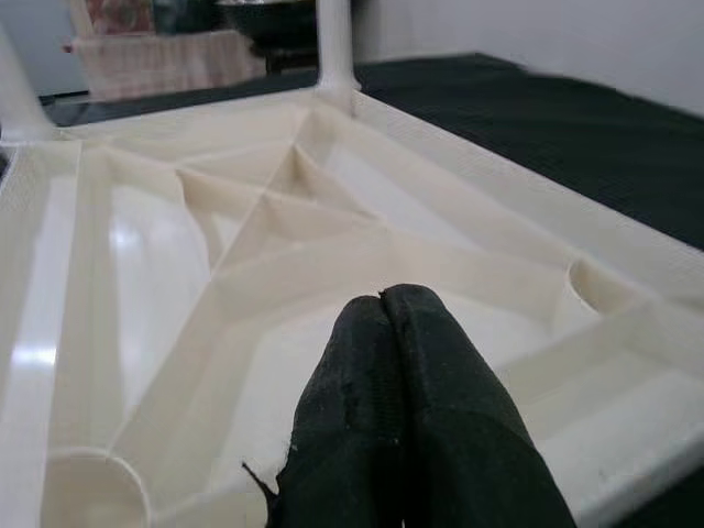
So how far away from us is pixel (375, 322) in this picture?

That's 7.8 cm.

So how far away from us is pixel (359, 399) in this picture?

That's 6.2 cm.

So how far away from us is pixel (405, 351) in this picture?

That's 7.2 cm.

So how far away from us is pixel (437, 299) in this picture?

That's 8.8 cm.

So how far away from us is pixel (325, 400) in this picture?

That's 6.5 cm.

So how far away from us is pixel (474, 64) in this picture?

That's 86.7 cm.

